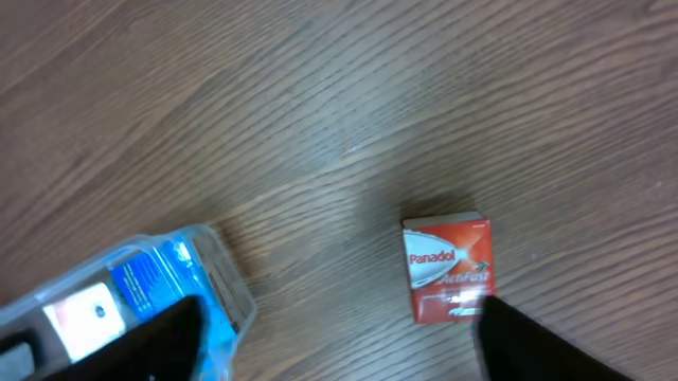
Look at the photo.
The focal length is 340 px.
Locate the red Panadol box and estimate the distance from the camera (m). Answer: [448, 268], 0.287 metres
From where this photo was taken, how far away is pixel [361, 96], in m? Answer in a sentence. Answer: The camera is separated from pixel [361, 96] by 0.308 metres.
